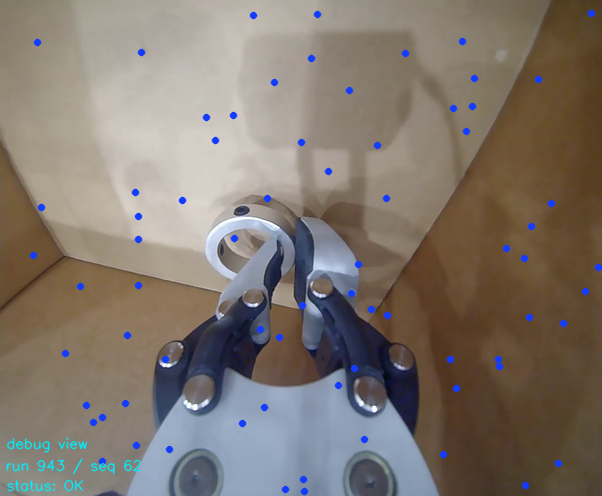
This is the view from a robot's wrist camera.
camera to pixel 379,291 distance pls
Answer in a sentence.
Seen from the camera, pixel 379,291 lies at a depth of 16 centimetres.
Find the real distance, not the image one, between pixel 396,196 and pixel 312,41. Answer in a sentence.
Going straight from pixel 396,196 to pixel 312,41 covers 8 centimetres.
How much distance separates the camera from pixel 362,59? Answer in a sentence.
Pixel 362,59 has a depth from the camera of 9 centimetres.
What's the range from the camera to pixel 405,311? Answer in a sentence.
The range from the camera to pixel 405,311 is 14 centimetres.
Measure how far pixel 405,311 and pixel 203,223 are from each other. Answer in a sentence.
distance from pixel 405,311 to pixel 203,223 is roughly 14 centimetres
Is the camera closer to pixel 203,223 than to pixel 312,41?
No.
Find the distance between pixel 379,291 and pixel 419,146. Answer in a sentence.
The straight-line distance between pixel 379,291 and pixel 419,146 is 10 centimetres.
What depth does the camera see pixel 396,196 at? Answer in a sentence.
The picture puts pixel 396,196 at a depth of 12 centimetres.
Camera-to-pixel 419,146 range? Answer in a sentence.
The camera depth at pixel 419,146 is 10 centimetres.
